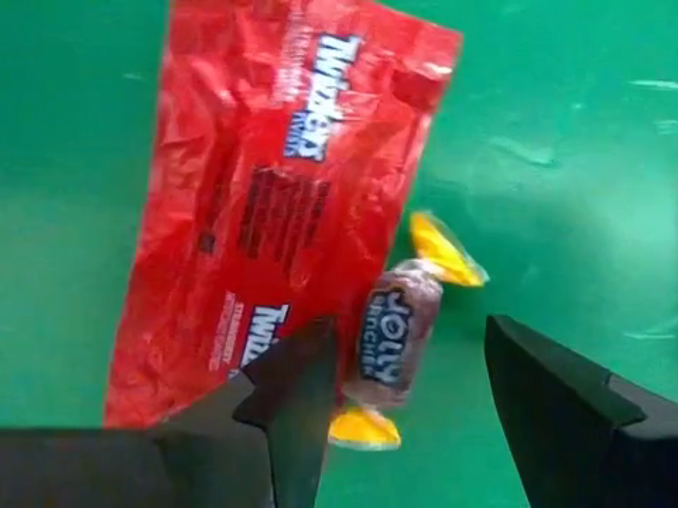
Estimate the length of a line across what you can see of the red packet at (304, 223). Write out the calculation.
True span ≈ 5.3 cm
Opposite edges: (147, 198), (393, 238)
Span in the image = √((393 − 147)² + (238 − 198)²) = 249 px
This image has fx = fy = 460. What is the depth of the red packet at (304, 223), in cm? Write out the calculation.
Distance from the camera = focal length × true span / span in the image = 460 × 5.3 / 249 = 9.8 cm
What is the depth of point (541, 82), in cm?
10.1
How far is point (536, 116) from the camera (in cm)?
10.3
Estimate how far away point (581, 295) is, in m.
0.115
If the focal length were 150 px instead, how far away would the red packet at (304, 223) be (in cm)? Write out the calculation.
Distance from the camera = focal length × true span / span in the image = 150 × 5.3 / 249 = 3.2 cm
